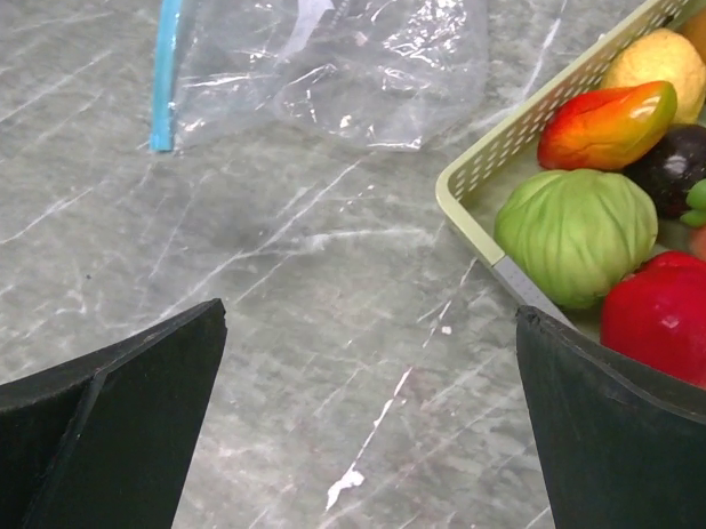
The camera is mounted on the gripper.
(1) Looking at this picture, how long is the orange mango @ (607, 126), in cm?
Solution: roughly 8 cm
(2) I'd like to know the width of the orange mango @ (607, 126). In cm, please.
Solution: roughly 5 cm
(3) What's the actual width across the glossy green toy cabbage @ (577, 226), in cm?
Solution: roughly 9 cm
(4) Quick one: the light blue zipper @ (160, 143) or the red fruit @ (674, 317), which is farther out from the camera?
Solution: the light blue zipper
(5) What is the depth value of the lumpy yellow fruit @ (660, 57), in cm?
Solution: roughly 33 cm
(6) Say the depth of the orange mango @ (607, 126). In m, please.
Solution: roughly 0.30 m
